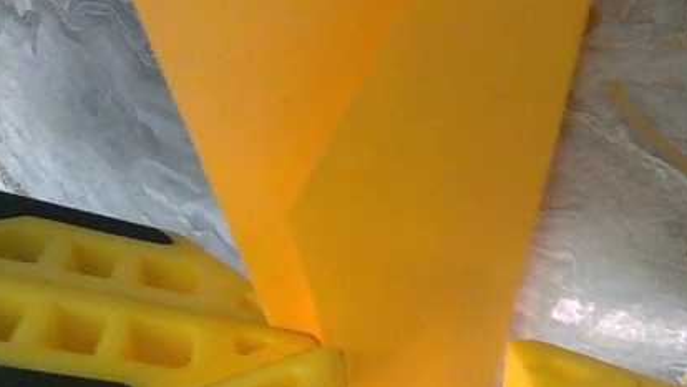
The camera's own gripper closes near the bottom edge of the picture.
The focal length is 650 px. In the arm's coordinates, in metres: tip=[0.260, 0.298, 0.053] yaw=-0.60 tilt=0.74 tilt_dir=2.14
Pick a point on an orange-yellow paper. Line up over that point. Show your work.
Orange-yellow paper: at (389, 178)
Where the gripper would land: (549, 292)
Gap right in the picture ≈ -0.009 m
Gap up in the picture ≈ 0.028 m
Picture right, in the arm's axes = (cos(yaw), sin(yaw)) = (cos(-0.60), sin(-0.60)) = (0.825, -0.565)
Picture up, in the arm's axes = (-sin(yaw), cos(yaw)) = (0.565, 0.825)
Move = gap right × picture right + gap up × picture up = -0.009 × (0.825, -0.565) + 0.028 × (0.565, 0.825) = (0.008, 0.028) m
Goal = tip + move = (0.260, 0.298) + (0.008, 0.028) = (0.268, 0.326) m
Distance to move = √(0.008² + 0.028²) = 0.029 m
Lined up to begin with (within 0.02 m)? 0.029 ≥ 0.02, so no
